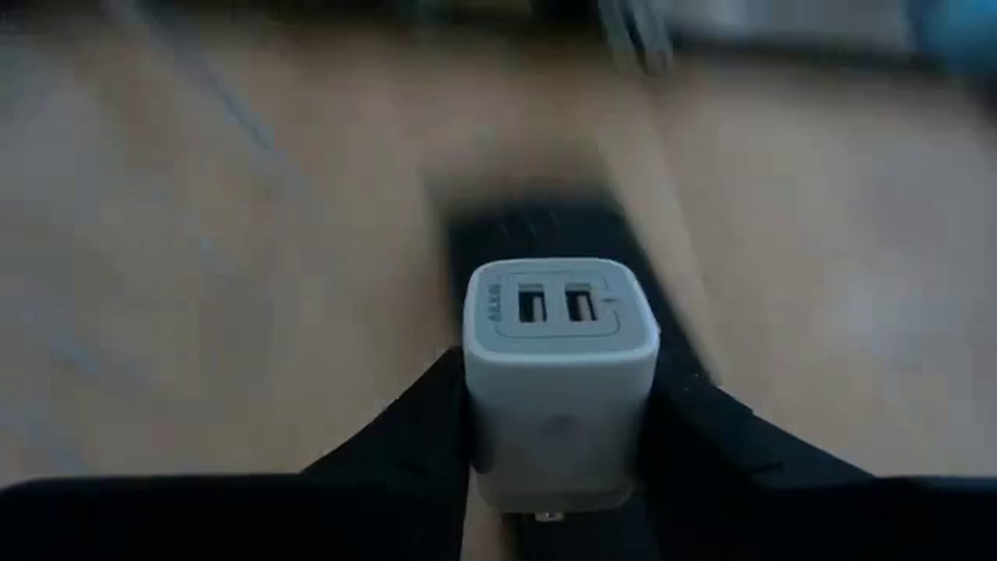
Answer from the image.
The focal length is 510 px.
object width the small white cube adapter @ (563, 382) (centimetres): 3
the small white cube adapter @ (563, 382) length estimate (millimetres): 48
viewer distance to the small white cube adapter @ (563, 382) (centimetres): 8
